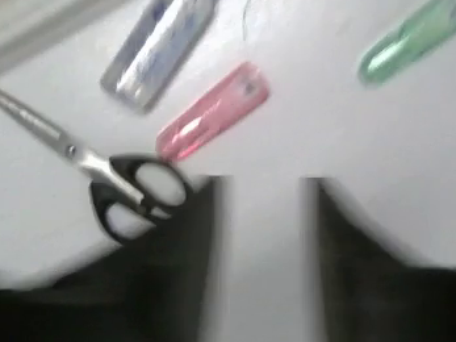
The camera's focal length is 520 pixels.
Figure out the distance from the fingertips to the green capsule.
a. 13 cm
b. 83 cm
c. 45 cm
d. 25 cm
d. 25 cm
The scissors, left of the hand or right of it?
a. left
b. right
a. left
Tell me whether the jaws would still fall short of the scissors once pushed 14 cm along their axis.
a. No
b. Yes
a. No
